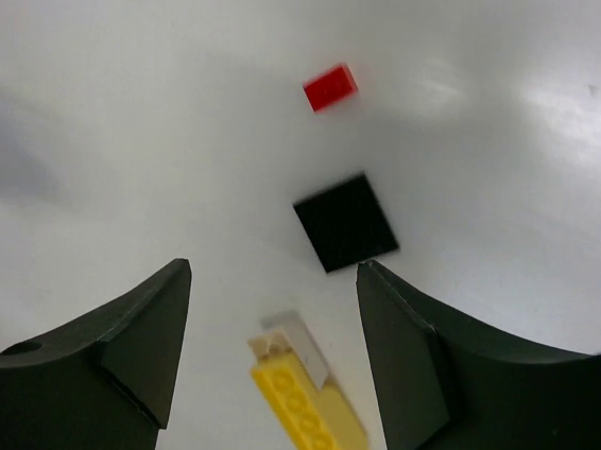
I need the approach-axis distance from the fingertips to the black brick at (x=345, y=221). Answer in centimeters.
Roughly 7.1 cm.
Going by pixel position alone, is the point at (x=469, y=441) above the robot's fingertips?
No.
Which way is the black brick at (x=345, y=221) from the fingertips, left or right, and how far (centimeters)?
I'd say 4.1 cm to the right.
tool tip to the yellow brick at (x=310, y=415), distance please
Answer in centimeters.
Around 15.1 cm, I'd say.
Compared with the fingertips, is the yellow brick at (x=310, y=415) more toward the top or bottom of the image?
The yellow brick at (x=310, y=415) is closer to the bottom edge than the fingertips.
